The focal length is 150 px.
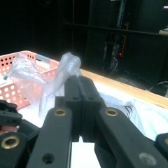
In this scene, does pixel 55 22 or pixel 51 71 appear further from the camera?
pixel 55 22

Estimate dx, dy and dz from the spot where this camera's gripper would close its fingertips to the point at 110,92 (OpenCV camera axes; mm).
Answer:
(84, 20, 357)

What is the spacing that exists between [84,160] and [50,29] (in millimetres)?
1465

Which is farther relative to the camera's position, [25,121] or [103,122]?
[25,121]

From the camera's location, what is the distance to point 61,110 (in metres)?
0.072

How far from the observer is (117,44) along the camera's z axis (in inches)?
80.31

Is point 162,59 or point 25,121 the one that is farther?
point 162,59

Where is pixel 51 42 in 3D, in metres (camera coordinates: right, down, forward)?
(-0.345, -0.432, 1.574)

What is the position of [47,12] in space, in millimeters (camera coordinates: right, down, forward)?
(-348, -685, 1429)

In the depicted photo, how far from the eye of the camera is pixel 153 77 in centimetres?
180.8

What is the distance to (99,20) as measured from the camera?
63.21 inches

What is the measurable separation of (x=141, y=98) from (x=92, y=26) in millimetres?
931

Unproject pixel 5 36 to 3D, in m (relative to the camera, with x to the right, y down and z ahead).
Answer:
(-0.627, -0.378, 1.142)

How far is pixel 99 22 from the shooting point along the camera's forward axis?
161.7 cm

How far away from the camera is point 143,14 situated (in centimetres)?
191.0

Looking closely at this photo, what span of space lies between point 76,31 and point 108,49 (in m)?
0.568

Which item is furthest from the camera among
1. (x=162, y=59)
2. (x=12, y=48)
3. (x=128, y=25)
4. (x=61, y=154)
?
(x=128, y=25)

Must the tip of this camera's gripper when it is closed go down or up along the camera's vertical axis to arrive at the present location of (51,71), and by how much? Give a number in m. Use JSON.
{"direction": "up", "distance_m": 0.041}

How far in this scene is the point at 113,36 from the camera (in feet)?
6.505

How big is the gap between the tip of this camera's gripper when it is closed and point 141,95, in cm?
42.0

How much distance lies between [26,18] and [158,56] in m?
1.389

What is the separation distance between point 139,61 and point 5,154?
2.054 metres

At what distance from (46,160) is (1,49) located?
1.307m

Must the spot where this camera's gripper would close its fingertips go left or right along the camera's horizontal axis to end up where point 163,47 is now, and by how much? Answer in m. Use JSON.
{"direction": "right", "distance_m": 0.811}

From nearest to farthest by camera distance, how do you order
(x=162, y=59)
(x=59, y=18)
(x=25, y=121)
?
(x=25, y=121) → (x=59, y=18) → (x=162, y=59)

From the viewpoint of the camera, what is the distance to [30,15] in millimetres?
1293

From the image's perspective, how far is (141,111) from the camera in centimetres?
34.0
